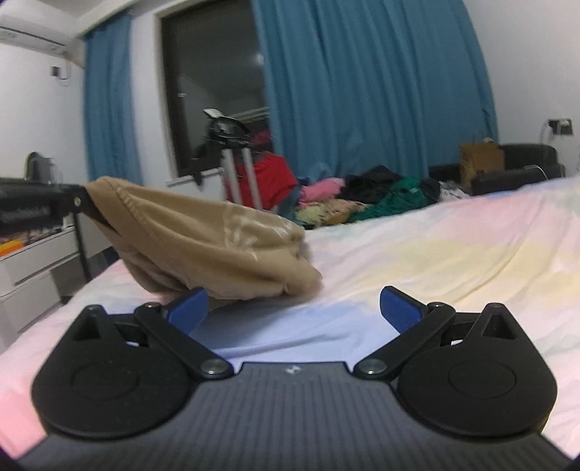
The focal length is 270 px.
* **closer one (point x=391, y=113, point x=513, y=188):** Point x=513, y=188
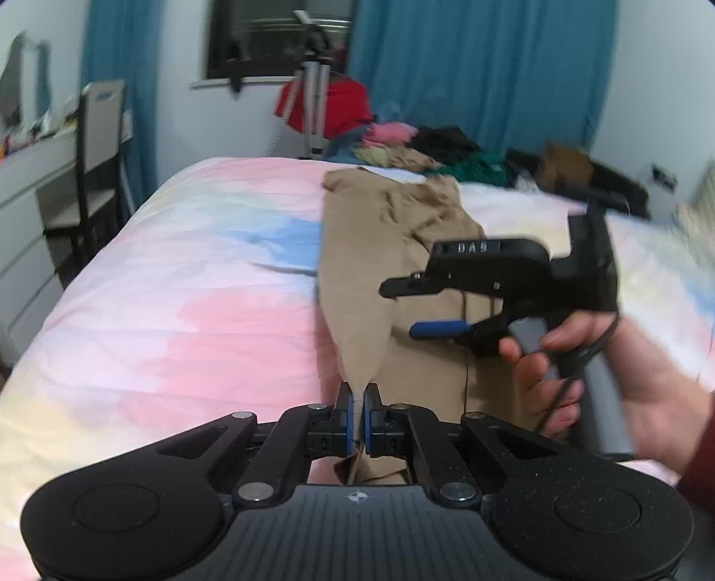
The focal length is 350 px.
* **closer one (point x=420, y=168, point x=283, y=526):** Point x=283, y=526
